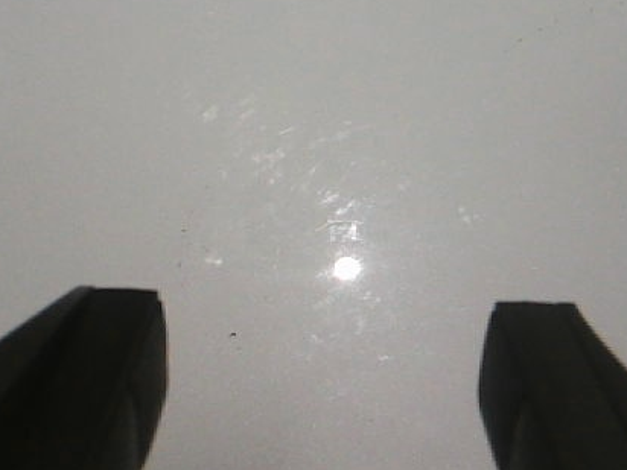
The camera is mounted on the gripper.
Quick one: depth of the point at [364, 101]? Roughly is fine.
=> 423 millimetres.
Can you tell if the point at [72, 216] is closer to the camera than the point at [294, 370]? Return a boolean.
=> False
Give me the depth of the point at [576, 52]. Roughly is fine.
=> 409 millimetres.
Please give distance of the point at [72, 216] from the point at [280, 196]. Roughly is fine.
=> 120 millimetres.
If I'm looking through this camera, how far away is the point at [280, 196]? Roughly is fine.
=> 399 millimetres.
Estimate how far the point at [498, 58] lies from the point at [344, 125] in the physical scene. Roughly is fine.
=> 97 millimetres.
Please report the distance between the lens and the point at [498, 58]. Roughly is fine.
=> 419 millimetres.
